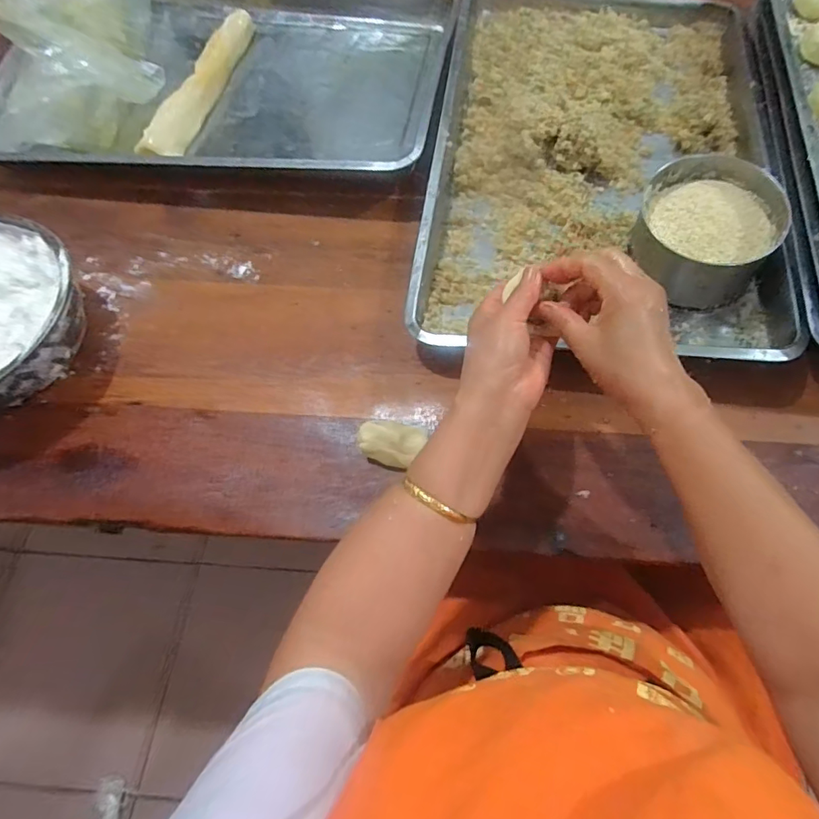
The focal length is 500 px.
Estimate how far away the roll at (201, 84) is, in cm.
70.1
